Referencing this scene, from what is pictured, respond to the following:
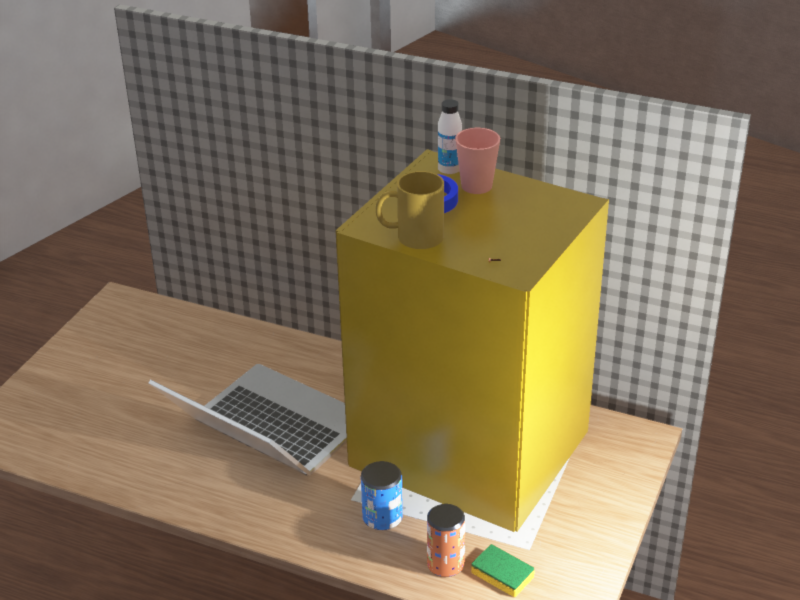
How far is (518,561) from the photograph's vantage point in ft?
7.617

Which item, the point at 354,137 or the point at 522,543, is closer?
the point at 522,543

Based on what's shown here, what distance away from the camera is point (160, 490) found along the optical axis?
2.514 m

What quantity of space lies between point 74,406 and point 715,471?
1.747 m

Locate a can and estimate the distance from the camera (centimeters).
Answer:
(445, 540), 226.9 centimeters

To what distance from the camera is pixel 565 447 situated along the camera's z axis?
8.277 ft

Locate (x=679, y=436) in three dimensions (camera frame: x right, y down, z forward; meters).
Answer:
(0.553, 0.270, 2.618)

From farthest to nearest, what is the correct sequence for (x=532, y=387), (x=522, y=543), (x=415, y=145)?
(x=415, y=145), (x=522, y=543), (x=532, y=387)

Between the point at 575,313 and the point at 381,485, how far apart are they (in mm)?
460

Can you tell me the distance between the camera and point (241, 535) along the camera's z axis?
2417 mm

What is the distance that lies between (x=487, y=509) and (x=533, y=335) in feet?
1.348

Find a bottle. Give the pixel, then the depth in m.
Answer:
(448, 137), 2.345 m

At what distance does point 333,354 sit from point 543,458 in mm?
611

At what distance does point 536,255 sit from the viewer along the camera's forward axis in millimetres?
2174

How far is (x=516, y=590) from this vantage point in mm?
2279

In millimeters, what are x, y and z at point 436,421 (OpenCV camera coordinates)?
(65, 217, 2360)

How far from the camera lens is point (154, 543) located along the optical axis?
3.373m

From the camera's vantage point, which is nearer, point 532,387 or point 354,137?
point 532,387

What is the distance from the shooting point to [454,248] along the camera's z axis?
2195mm
